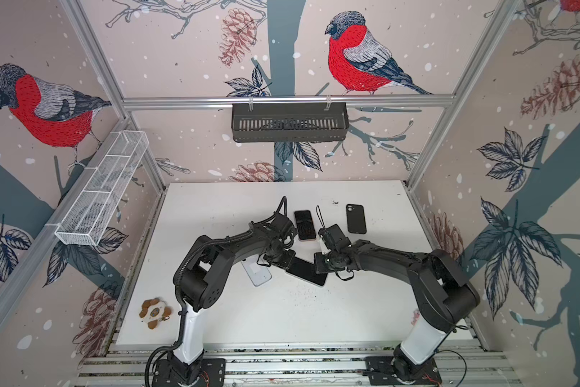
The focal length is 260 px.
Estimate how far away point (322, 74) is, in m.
0.906
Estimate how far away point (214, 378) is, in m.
0.736
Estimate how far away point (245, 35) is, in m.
0.815
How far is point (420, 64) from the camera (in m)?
0.878
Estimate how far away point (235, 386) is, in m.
0.730
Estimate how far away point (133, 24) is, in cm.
78.2
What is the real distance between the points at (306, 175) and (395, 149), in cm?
39.9
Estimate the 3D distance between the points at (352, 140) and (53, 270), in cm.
108.9
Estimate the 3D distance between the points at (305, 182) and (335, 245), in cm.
55.3
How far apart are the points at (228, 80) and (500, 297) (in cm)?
110.3
